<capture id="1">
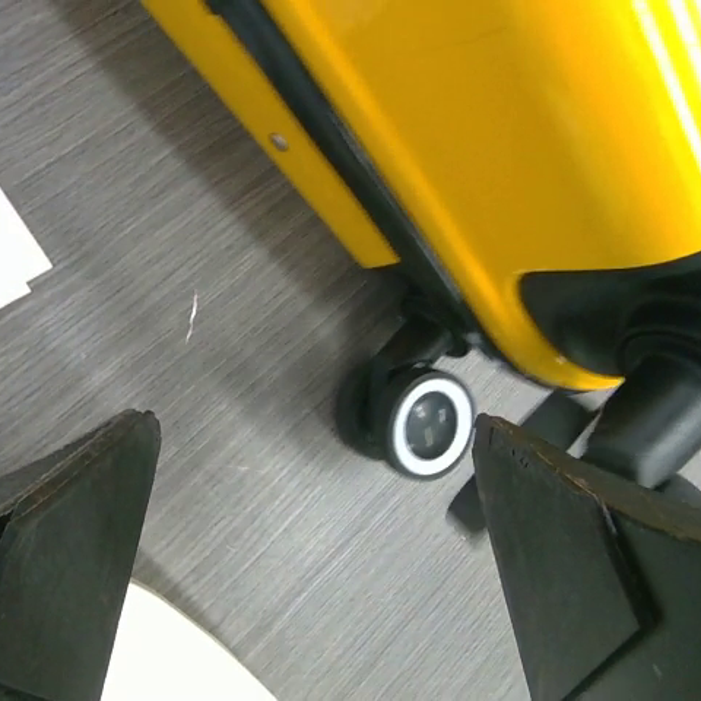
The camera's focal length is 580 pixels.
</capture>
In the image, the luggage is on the right.
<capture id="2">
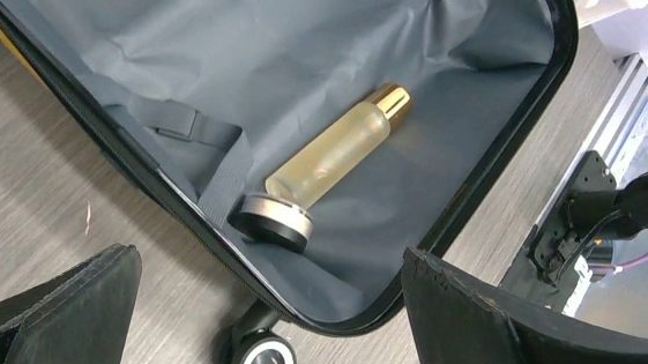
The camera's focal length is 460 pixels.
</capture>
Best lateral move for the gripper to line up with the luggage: left.
